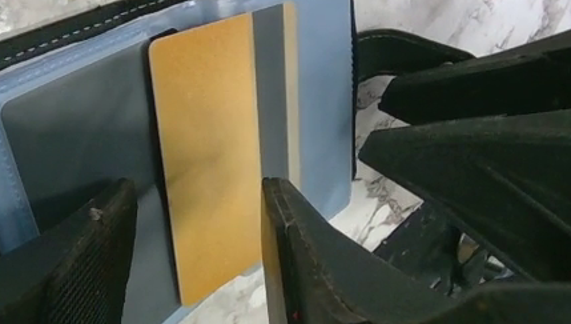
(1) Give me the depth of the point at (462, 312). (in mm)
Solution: ~40 millimeters
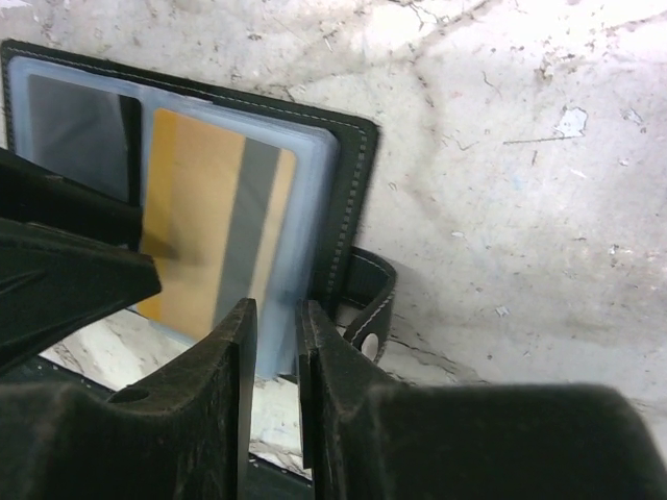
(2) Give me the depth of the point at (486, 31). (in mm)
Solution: ~124 millimeters
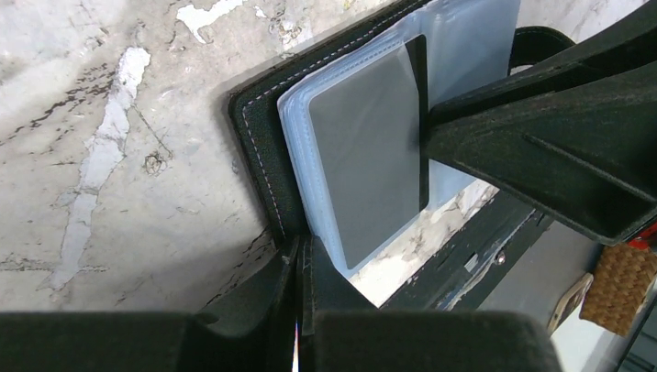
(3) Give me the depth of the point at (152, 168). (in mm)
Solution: ~104 millimeters
